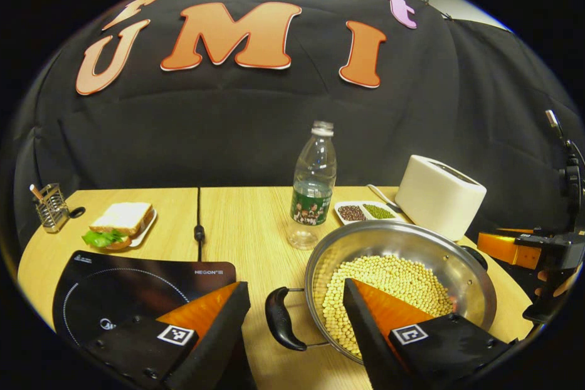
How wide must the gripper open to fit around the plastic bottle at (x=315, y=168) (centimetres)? 5.4cm
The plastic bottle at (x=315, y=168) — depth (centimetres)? 24.6cm
